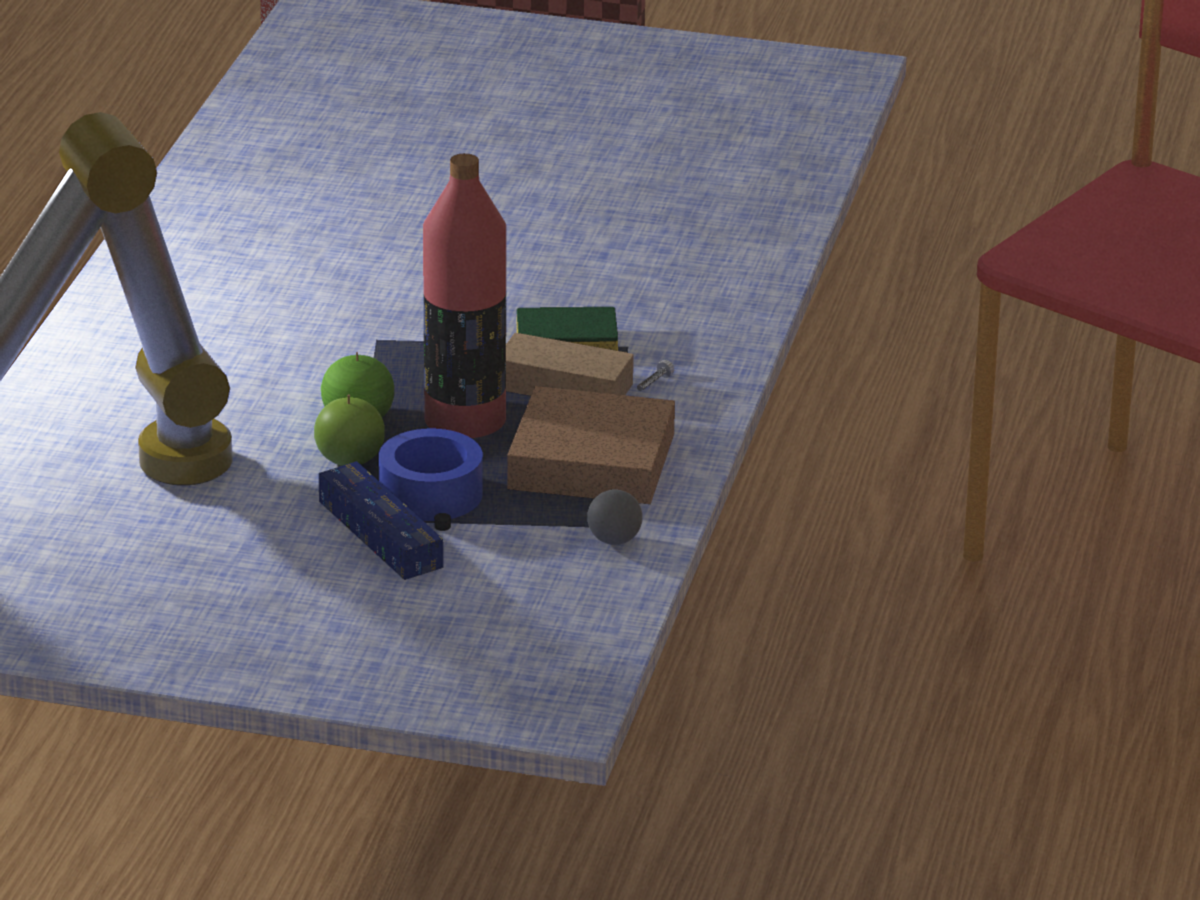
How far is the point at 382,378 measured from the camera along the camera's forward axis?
185.13 inches

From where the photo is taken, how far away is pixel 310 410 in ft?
15.625

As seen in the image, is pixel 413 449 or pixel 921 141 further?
pixel 921 141

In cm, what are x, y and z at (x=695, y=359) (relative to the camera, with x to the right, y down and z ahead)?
(10.5, -10.0, 487.0)

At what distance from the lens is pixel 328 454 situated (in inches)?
182.51

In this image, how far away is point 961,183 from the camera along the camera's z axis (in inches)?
279.03

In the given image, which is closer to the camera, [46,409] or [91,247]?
[46,409]

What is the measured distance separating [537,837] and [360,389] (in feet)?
3.341

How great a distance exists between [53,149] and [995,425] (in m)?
1.693

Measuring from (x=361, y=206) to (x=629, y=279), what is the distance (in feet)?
1.173

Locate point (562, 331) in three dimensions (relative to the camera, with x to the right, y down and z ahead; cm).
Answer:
(-4.1, -13.0, 485.5)

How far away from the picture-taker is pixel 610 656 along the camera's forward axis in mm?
4354

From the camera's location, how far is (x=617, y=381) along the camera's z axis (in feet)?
15.611

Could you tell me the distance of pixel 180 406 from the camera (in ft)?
15.014

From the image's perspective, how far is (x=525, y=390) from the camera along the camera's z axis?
479.3 centimetres

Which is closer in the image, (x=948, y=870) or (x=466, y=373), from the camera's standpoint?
(x=466, y=373)

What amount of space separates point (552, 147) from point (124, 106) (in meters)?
2.115
